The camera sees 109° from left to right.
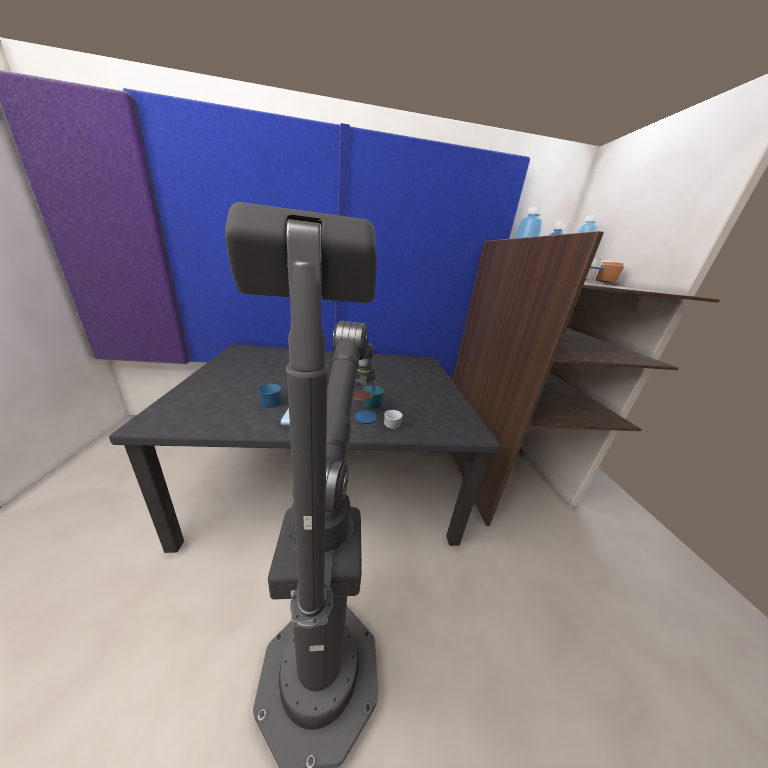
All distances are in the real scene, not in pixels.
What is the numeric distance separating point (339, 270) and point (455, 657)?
1.626m

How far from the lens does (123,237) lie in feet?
5.831

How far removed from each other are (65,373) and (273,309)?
4.834 feet

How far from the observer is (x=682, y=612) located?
4.757ft

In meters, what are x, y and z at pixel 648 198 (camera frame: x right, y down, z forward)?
(1.543, -1.082, 1.594)

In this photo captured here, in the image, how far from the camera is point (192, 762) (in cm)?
88.8

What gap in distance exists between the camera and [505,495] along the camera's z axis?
2.073 metres

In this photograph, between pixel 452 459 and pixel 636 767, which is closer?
pixel 636 767

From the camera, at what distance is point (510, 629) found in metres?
1.304

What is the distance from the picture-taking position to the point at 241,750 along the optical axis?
36.14 inches

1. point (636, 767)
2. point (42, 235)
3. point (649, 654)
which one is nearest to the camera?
point (636, 767)

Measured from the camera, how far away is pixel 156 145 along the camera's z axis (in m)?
1.645

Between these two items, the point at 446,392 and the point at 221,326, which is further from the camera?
the point at 221,326

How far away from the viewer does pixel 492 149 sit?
1.886 m

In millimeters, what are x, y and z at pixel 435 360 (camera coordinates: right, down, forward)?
(442, -202, 2343)

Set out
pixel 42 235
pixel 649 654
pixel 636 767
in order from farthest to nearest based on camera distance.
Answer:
pixel 42 235
pixel 649 654
pixel 636 767

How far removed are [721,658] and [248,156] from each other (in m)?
3.667

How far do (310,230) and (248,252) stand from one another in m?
0.070

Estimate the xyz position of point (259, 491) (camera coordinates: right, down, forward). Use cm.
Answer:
(-85.5, 73.8, 187.7)

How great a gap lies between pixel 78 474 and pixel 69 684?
133.5 centimetres

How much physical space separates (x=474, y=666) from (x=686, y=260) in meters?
2.186

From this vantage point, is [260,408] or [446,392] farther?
[446,392]

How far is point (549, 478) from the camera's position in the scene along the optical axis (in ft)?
7.380
